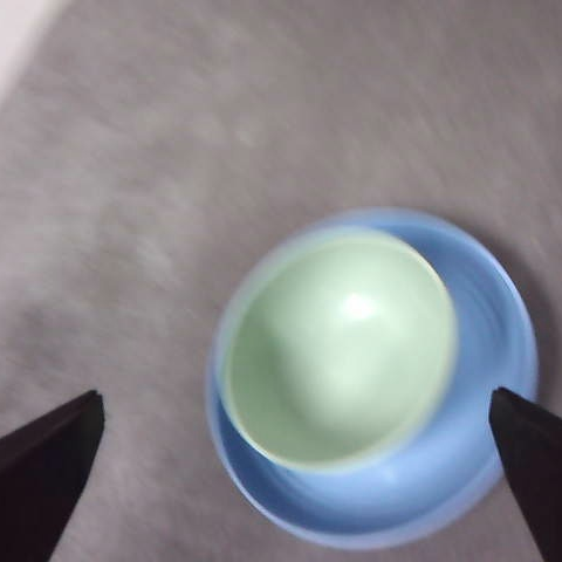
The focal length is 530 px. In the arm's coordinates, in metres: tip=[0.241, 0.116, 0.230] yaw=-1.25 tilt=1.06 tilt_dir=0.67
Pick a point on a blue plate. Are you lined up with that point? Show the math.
Blue plate: at (386, 502)
Going straight down, the gripper lands at: (502, 533)
Error right in the picture ≈ -0.059 m
Error up in the picture ≈ 0.019 m
Picture right, in the arm's axes = (cos(yaw), sin(yaw)) = (cos(-1.25), sin(-1.25)) = (0.315, -0.949)
Picture up, in the arm's axes = (-sin(yaw), cos(yaw)) = (0.949, 0.315)
Move = error right × picture right + error up × picture up = -0.059 × (0.315, -0.949) + 0.019 × (0.949, 0.315) = (-0.001, 0.062) m
Target = tip + move = (0.241, 0.116) + (-0.001, 0.062) = (0.240, 0.178) m
Length of the move = √((-0.001)² + 0.062²) = 0.062 m
Lined up (within 0.02 m)? 0.062 ≥ 0.02, so no
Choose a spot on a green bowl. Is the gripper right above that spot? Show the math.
Green bowl: at (340, 351)
Going straight down, the gripper lands at: (502, 533)
Error right in the picture ≈ -0.077 m
Error up in the picture ≈ 0.111 m
Picture right, in the arm's axes = (cos(yaw), sin(yaw)) = (cos(-1.25), sin(-1.25)) = (0.315, -0.949)
Picture up, in the arm's axes = (-sin(yaw), cos(yaw)) = (0.949, 0.315)
Move = error right × picture right + error up × picture up = -0.077 × (0.315, -0.949) + 0.111 × (0.949, 0.315) = (0.081, 0.108) m
Target = tip + move = (0.241, 0.116) + (0.081, 0.108) = (0.322, 0.224) m
Length of the move = √(0.081² + 0.108²) = 0.135 m
Lined up (within 0.02 m)? 0.135 ≥ 0.02, so no
